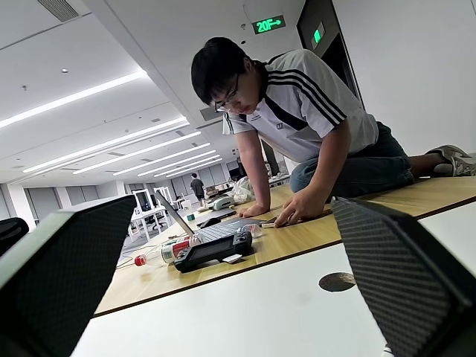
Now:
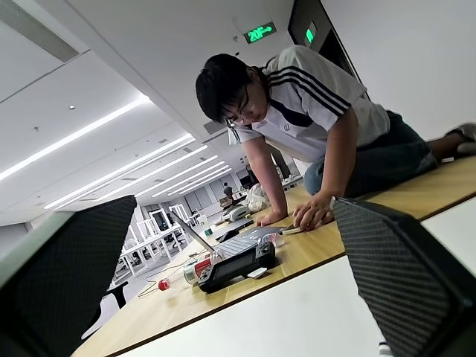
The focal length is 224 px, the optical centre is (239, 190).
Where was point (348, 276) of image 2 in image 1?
[314, 268]
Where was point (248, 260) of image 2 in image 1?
[225, 246]
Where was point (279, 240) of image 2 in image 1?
[257, 232]
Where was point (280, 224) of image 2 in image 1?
[261, 218]
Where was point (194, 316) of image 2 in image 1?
[166, 291]
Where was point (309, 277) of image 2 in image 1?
[279, 266]
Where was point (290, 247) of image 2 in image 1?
[266, 239]
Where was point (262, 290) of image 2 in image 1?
[234, 274]
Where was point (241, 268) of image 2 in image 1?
[217, 252]
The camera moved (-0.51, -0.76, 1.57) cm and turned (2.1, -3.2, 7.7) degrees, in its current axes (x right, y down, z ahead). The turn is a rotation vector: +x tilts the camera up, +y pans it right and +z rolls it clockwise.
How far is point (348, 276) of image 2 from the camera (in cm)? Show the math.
In image 1: (314, 268)
Lens distortion: small
Without the rotation = (314, 268) rotated by (-2.1, 3.2, -7.7) degrees = (340, 267)
Disparity in y = 267 − 276 = -9 px, too small to triangulate
Depth ≈ 34.5 cm
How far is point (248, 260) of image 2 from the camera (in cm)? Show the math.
In image 1: (225, 246)
Lens distortion: small
Without the rotation = (225, 246) rotated by (-2.1, 3.2, -7.7) degrees = (246, 255)
Disparity in y = 255 − 260 = -5 px, too small to triangulate
Depth ≈ 54.0 cm
